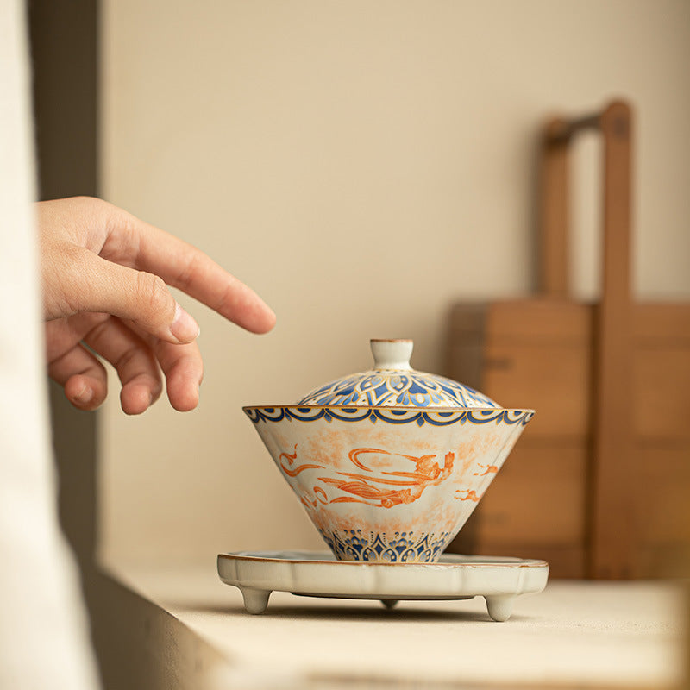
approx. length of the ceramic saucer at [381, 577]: 11 cm
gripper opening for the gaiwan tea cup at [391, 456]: 8 cm
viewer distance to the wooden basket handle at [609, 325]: 79 cm
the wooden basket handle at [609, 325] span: 23 cm
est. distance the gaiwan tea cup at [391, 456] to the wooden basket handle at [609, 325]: 27 cm
